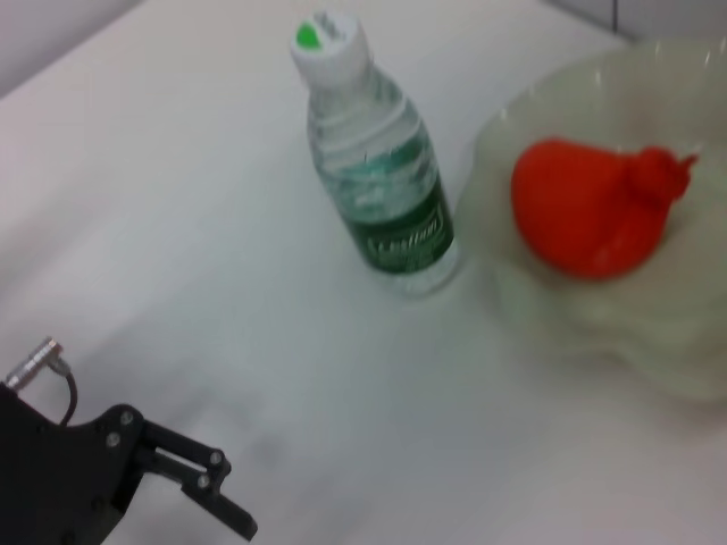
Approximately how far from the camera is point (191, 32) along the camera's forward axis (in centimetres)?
63.0

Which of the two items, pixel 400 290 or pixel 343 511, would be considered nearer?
pixel 343 511

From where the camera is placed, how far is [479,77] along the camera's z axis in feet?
1.634

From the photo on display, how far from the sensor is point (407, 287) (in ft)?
1.317

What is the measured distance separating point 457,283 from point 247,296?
0.450 ft

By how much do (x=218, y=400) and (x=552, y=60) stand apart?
323mm

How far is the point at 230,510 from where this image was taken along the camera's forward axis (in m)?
0.269

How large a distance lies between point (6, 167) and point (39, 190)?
0.055m

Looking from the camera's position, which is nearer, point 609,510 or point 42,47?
point 609,510

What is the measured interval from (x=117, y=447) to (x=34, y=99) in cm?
49.0

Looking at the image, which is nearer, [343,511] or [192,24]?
[343,511]

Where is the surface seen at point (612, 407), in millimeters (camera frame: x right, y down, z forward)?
(120, 66, 346)

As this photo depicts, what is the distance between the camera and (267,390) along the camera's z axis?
0.405 metres

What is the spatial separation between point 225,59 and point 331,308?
0.284 meters

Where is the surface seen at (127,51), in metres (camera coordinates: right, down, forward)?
(-0.224, -0.205, 0.640)

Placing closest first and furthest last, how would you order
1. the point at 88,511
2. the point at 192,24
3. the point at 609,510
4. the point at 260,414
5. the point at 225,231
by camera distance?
the point at 88,511
the point at 609,510
the point at 260,414
the point at 225,231
the point at 192,24

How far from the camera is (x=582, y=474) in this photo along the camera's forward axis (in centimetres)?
33.2

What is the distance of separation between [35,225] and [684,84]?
46.7 centimetres

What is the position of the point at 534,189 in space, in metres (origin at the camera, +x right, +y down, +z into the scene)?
(0.083, -0.044, 0.353)

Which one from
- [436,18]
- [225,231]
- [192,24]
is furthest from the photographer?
[192,24]

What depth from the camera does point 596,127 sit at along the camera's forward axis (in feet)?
1.341

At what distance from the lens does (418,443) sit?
0.362 m

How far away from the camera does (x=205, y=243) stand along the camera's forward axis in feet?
1.581
